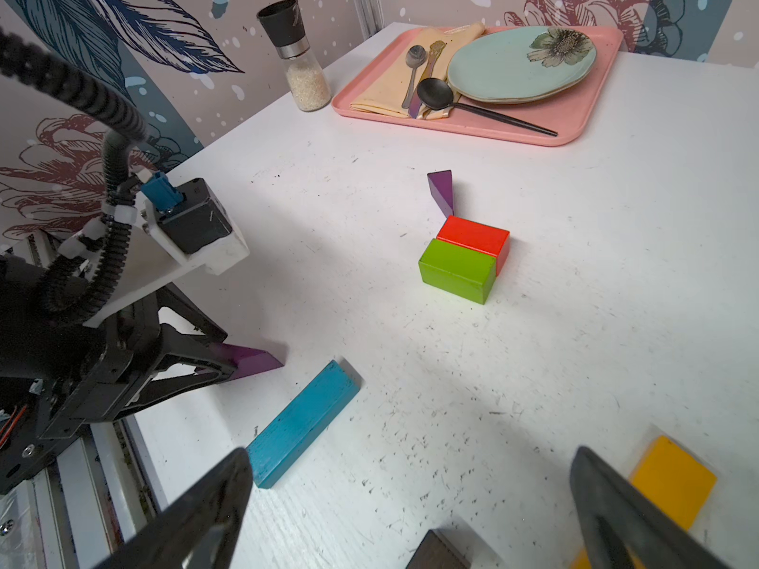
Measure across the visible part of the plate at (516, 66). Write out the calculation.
Real span ≈ 19.4 cm
Edge pixels: (448, 78), (595, 52)
Span in the image = sqrt((595 - 448)^2 + (78 - 52)^2) = 149 px
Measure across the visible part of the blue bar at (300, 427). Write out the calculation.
Real span ≈ 3.2 cm
Edge pixels: (282, 411), (314, 439)
Span in the image = sqrt((314 - 282)^2 + (439 - 411)^2) = 43 px
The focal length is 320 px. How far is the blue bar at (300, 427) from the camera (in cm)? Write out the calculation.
Distance from the camera = focal length * real span / span in the image = 320 * 3.2 / 43 = 23.8 cm
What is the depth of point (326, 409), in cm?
23.9
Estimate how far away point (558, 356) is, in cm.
24.1
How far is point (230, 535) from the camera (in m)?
0.085
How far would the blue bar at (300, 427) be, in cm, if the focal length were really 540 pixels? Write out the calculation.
Distance from the camera = focal length * real span / span in the image = 540 * 3.2 / 43 = 40.2 cm
